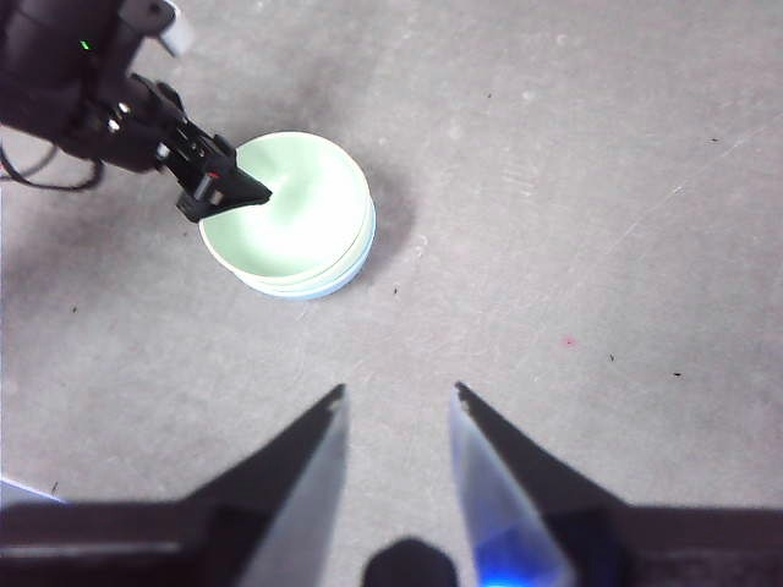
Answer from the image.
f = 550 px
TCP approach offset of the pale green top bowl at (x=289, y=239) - 35 cm.
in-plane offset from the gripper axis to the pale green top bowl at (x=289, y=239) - Left by 10 cm; down by 6 cm.
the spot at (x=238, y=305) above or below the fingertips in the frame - Above.
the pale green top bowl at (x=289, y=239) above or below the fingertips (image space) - Above.
